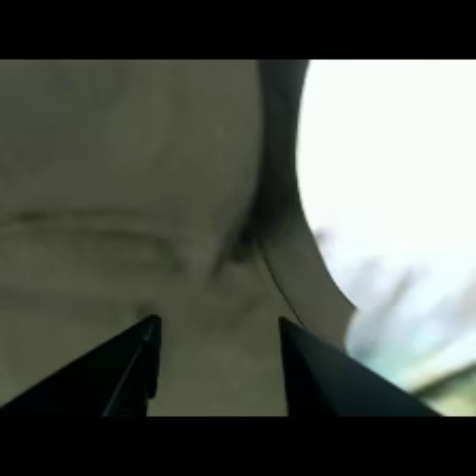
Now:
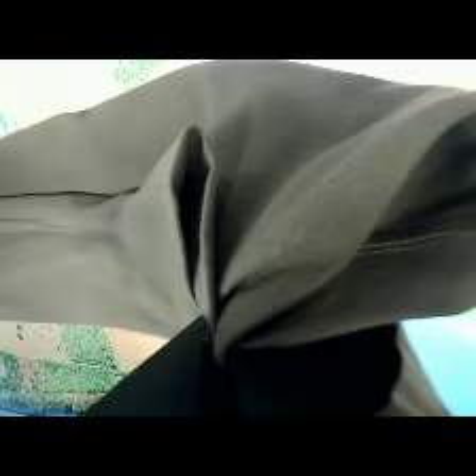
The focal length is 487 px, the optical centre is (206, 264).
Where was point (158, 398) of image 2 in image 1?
on the gripper
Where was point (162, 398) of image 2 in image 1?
on the gripper
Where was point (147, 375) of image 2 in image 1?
on the gripper
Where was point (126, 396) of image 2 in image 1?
on the gripper
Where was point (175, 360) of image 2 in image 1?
on the gripper
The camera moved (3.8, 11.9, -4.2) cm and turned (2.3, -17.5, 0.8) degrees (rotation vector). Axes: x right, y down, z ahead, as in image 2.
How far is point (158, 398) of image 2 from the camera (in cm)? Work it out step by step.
In image 1: it moves with the camera, so can't triangulate
Depth by eye ≈ 10.6 cm
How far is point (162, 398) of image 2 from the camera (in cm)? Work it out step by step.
In image 1: it moves with the camera, so can't triangulate
Depth by eye ≈ 10.6 cm
